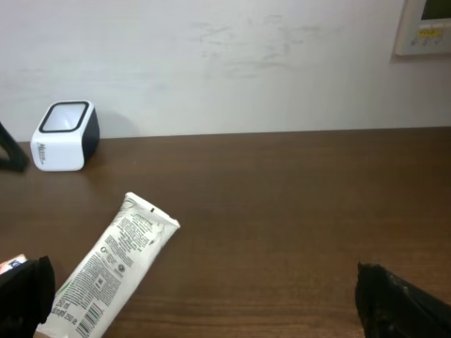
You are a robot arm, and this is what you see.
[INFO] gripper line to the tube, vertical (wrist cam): down: 13 cm
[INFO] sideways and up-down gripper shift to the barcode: left: 8 cm, then down: 14 cm
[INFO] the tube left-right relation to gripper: left
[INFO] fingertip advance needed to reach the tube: 12 cm
